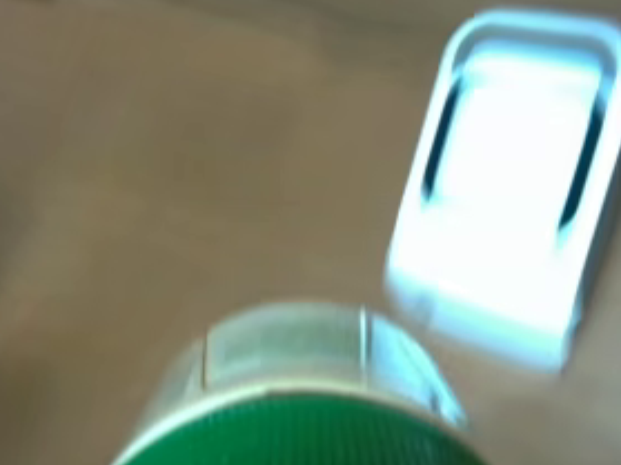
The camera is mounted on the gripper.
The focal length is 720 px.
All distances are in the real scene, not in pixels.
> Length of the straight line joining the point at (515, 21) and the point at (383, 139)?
123 mm
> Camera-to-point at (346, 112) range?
470 mm
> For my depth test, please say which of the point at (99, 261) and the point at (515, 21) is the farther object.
the point at (99, 261)
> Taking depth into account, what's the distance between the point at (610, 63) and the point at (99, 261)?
346 mm
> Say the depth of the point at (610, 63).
311 mm
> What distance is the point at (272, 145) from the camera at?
483 mm
